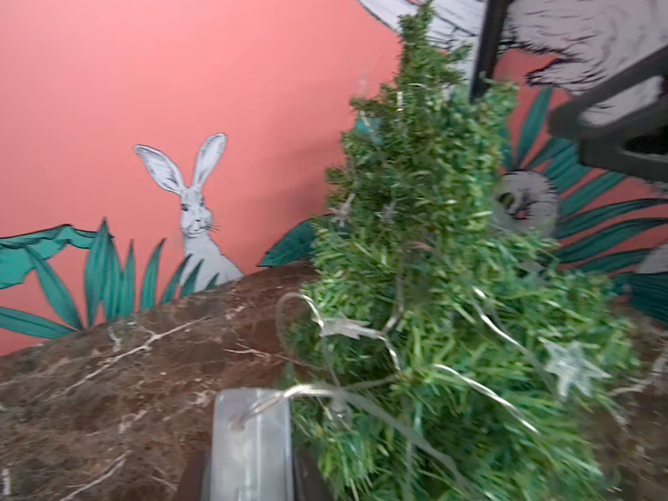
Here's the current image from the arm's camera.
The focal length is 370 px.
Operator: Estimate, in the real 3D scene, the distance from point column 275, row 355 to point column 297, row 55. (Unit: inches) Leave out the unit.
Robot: 19.6
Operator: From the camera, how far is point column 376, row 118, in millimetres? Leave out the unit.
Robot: 533
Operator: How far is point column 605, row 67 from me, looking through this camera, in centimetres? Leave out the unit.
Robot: 75.2
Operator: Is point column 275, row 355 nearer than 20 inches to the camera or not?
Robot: no
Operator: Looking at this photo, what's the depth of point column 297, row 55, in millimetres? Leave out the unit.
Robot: 687
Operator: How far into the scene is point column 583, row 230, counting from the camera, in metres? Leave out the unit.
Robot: 0.851
